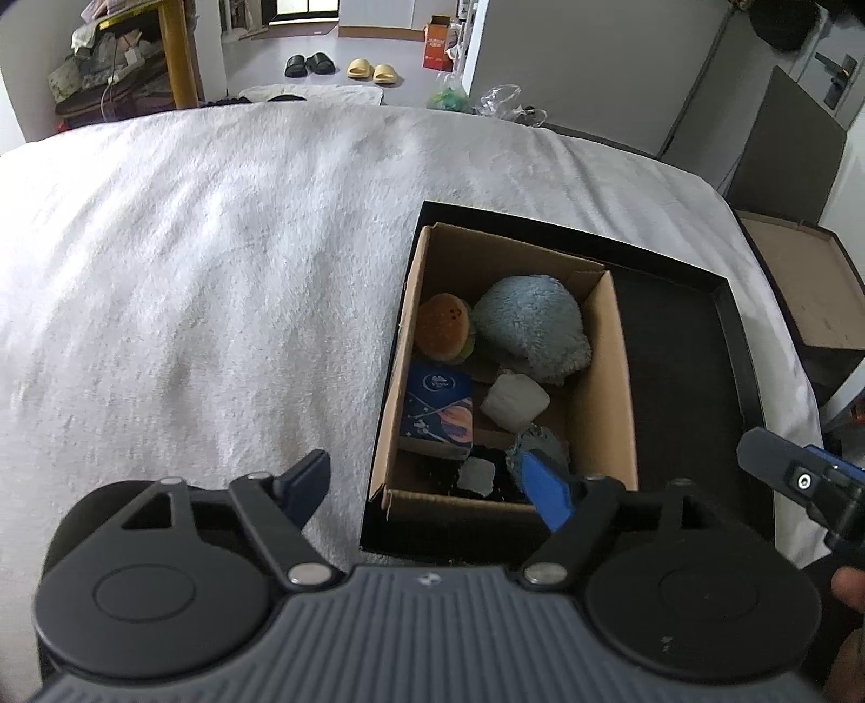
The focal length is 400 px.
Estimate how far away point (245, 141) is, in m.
0.499
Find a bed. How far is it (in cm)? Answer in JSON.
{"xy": [189, 259], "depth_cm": 37.0}
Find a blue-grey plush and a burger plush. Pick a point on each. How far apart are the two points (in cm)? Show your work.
Blue-grey plush: at (533, 330), depth ≈ 27.2 cm
Burger plush: at (444, 334), depth ≈ 29.9 cm
Gap across the image ≈ 6.1 cm
Depth gap = 29.9 − 27.2 = 2.7 cm
Distance = √(gap across the image² + depth gap²) = √(6.1² + 2.7²) = 6.7 cm
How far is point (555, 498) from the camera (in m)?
0.106
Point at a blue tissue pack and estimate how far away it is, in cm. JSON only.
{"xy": [439, 410], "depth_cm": 27.0}
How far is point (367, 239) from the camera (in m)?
0.404
